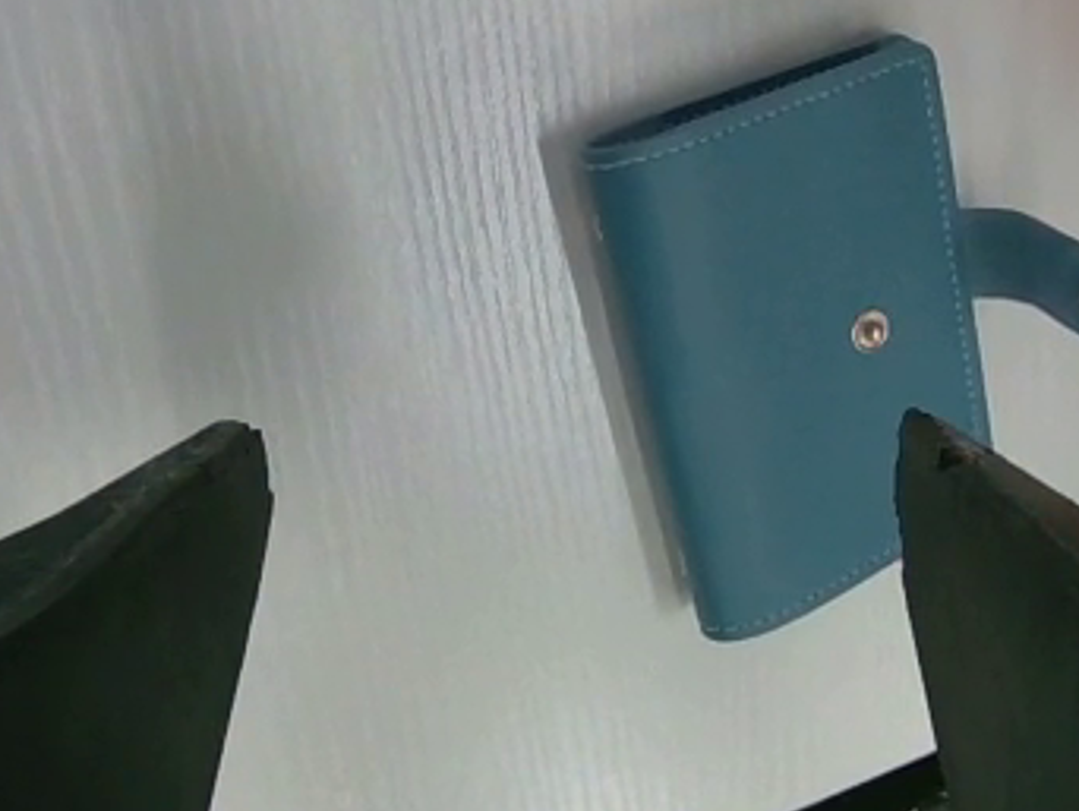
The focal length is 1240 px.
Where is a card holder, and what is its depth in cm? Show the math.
Position in the image: (799, 260)
Opposite edges: (639, 399), (1075, 241)
Size in the image = sqrt((1075 - 639)^2 + (399 - 241)^2) = 464 px
Actual size: about 8.8 cm
Depth = focal length * actual size / size in the image = 1240 * 8.8 / 464 = 23.5 cm
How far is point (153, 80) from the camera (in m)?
0.194
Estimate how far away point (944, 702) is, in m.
0.126
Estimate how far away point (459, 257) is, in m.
0.223
